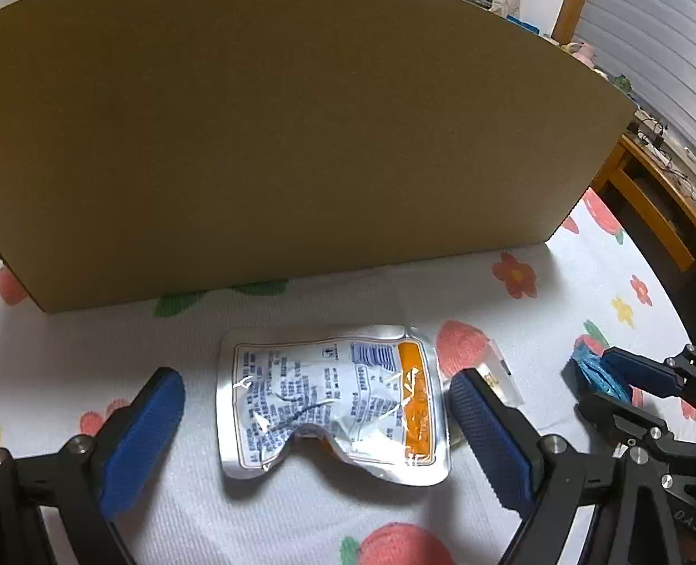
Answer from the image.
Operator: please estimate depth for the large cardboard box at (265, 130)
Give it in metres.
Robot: Depth: 0.083m.
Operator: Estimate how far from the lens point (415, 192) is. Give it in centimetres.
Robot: Somewhere near 12.6cm.
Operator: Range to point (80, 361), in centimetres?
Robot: It's about 10.1cm away.
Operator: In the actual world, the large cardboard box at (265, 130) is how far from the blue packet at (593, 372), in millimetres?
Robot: Roughly 188mm.
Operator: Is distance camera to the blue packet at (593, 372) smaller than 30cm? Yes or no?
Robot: Yes
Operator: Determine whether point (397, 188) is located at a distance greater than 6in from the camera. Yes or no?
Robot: No
